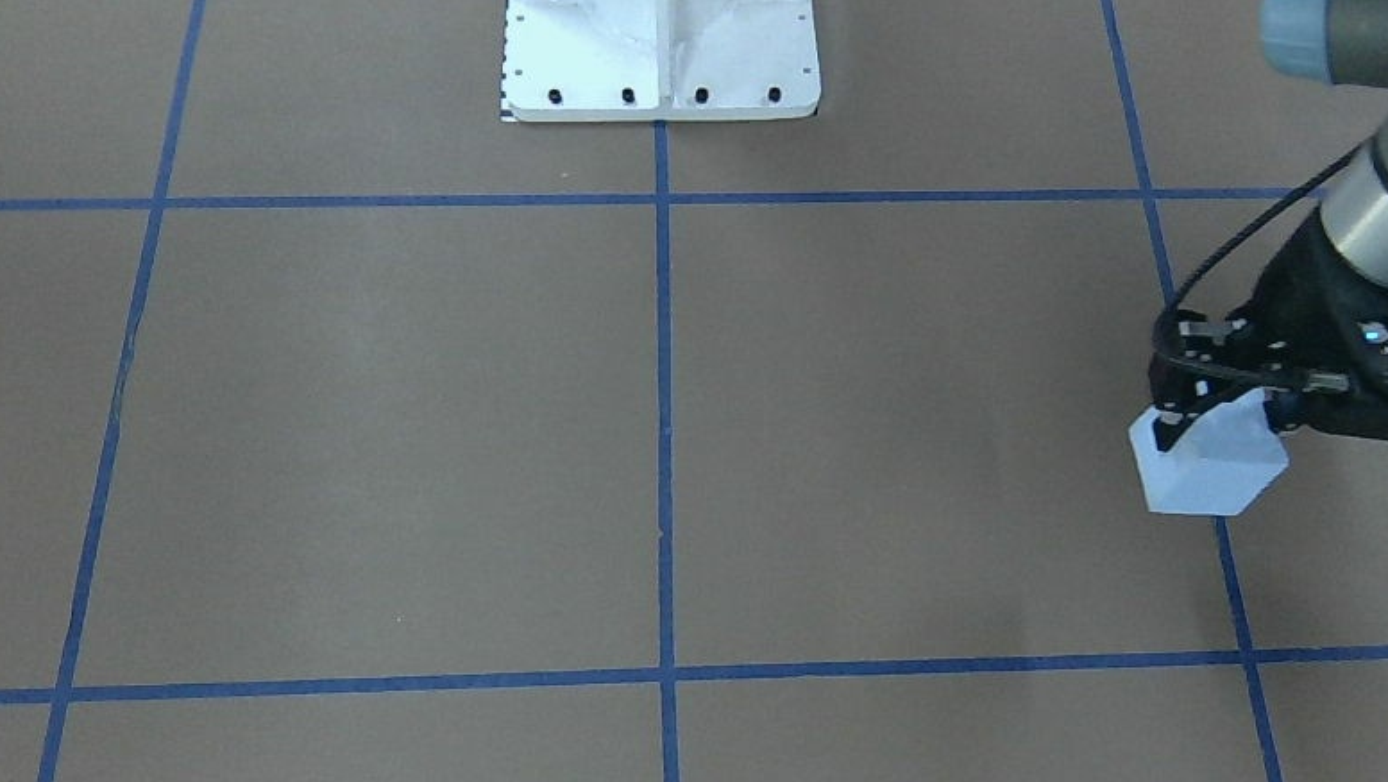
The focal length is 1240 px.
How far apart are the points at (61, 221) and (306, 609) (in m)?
0.394
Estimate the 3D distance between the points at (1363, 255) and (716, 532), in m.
0.452
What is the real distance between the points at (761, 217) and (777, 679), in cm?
38.6
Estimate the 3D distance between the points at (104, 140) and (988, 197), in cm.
71.4
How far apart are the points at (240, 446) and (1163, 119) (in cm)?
79.4
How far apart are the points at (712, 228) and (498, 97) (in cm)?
21.8
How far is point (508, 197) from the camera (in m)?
0.992
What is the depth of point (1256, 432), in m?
0.729
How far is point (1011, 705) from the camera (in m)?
0.839
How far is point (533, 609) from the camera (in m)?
0.847
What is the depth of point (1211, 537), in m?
0.895
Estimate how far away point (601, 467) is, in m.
0.892
